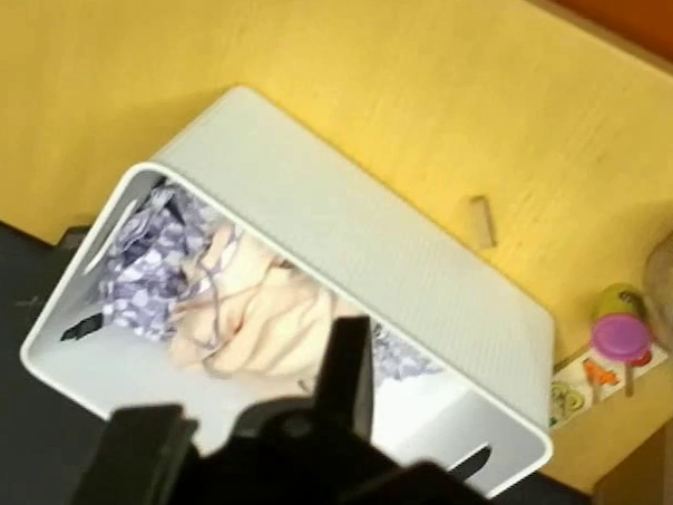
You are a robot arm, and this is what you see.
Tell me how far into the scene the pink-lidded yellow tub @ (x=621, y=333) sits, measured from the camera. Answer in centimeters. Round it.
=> About 65 centimeters from the camera.
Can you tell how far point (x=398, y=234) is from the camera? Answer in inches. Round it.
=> About 26 inches.
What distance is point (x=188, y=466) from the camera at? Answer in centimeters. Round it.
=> That's 11 centimeters.
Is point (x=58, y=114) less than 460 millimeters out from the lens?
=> No.
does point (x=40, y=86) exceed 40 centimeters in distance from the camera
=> Yes.
